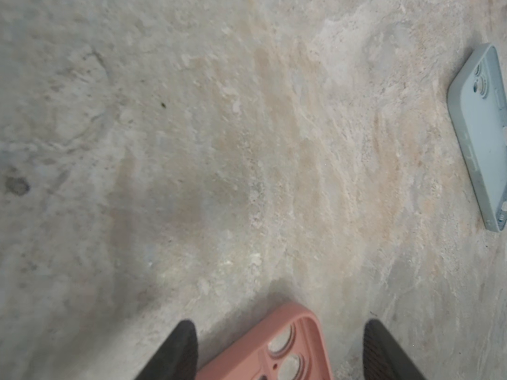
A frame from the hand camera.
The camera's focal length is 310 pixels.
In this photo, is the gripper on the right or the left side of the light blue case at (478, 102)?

left

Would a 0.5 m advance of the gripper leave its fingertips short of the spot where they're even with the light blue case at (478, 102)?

no

